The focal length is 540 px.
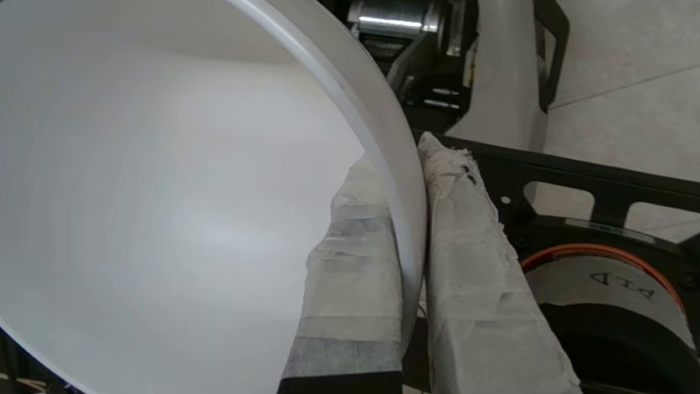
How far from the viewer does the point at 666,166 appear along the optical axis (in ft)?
3.492

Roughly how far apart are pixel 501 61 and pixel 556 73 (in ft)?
0.389

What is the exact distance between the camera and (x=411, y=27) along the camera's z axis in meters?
0.942

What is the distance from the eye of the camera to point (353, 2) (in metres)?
0.948

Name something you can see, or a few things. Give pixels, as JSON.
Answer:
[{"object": "white dish", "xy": [102, 173]}]

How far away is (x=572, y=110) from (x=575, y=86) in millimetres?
50

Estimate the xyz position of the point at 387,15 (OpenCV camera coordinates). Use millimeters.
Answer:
(66, -318, 939)

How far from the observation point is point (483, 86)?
2.977 feet

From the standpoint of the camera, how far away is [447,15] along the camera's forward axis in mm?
947

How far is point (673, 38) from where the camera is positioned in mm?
959

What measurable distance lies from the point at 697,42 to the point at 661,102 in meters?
0.125

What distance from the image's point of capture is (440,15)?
0.935 meters

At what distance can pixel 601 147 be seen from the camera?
110.9 cm

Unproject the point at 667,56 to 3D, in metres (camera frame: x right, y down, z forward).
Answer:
(0.593, -0.261, 0.977)

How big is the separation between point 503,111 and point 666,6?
368mm
